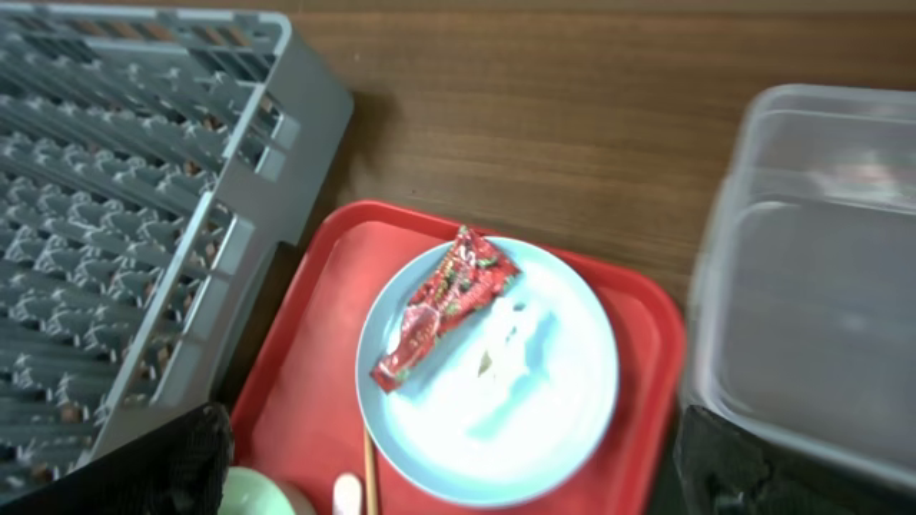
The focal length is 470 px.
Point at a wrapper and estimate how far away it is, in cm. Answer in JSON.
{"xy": [445, 302], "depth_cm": 35.0}
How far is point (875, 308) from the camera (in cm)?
28.9
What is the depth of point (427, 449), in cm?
33.0
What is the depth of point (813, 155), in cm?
27.8
